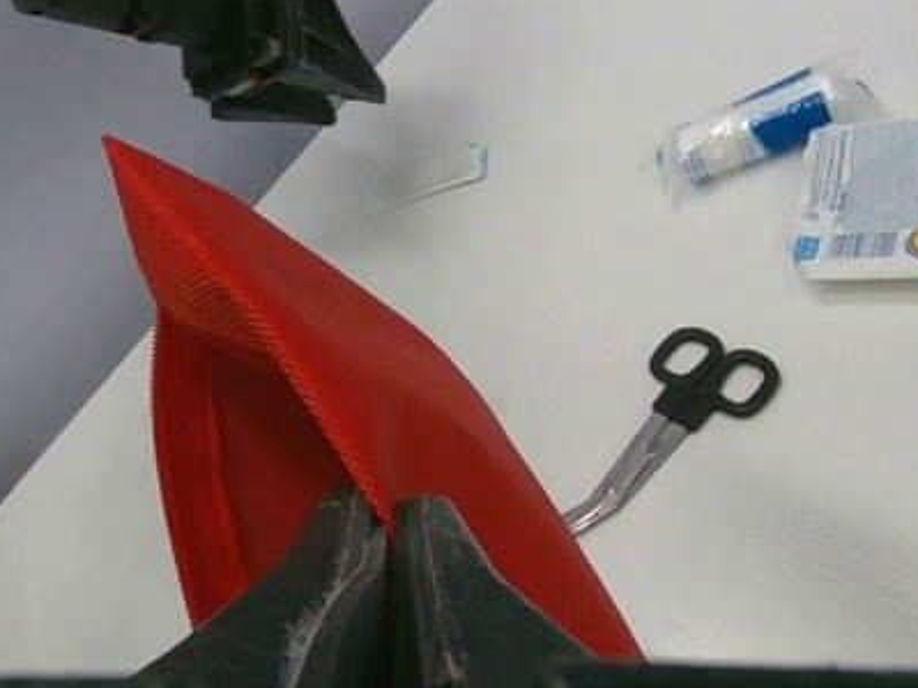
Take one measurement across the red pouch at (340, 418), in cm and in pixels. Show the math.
Physical size ≈ 6.7 cm
Opposite edges: (170, 534), (441, 351)
Apparent size = √((441 - 170)² + (534 - 351)²) = 327 px
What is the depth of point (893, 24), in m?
0.525
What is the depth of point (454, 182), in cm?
63.8
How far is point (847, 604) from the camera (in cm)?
37.5
